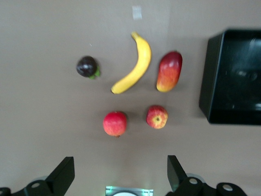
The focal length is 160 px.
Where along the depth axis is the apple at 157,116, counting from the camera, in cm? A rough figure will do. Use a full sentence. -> From where the picture was taken, the apple at 157,116 is about 48 centimetres away.
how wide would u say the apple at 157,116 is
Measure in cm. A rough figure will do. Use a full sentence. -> The apple at 157,116 measures 6 centimetres across.
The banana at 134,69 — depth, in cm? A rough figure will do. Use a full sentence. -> The banana at 134,69 has a depth from the camera of 46 centimetres.
